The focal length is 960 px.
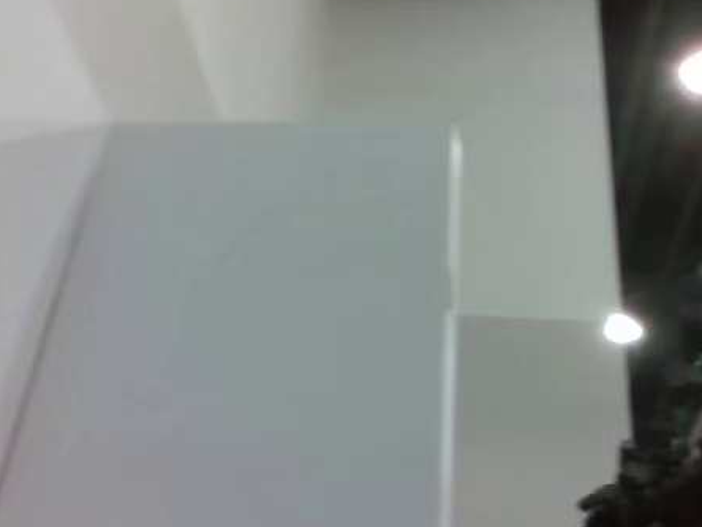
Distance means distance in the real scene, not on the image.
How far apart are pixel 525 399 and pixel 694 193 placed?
266.6 centimetres

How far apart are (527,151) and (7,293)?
153.0cm

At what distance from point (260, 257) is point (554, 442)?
3.314ft

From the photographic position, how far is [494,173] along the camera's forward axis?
2.150 metres

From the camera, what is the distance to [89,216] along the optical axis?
39.03 inches

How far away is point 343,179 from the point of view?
98.6 cm

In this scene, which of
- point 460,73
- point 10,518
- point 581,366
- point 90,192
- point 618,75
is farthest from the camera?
point 618,75

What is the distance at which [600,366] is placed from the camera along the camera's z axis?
73.25 inches

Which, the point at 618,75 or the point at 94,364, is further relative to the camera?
the point at 618,75

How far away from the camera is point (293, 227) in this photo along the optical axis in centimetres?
96.0

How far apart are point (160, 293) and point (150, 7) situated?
1.444 ft

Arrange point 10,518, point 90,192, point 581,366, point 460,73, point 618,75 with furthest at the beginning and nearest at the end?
point 618,75, point 460,73, point 581,366, point 90,192, point 10,518

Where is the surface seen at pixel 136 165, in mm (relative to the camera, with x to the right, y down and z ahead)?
(-225, -103, 1024)

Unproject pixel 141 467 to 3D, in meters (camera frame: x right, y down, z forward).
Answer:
(-0.179, 0.175, 0.838)

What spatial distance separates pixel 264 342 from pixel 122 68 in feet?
1.338

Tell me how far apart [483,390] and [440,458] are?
1.041 m

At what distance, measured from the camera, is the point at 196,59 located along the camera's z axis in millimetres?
1382

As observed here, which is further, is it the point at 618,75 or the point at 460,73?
the point at 618,75

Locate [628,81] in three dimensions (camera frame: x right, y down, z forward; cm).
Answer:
(114.2, -75.0, 393.4)

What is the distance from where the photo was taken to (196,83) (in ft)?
4.533

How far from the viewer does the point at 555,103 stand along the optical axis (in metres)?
2.262

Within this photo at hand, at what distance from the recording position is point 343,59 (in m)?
2.370

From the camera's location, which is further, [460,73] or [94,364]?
[460,73]
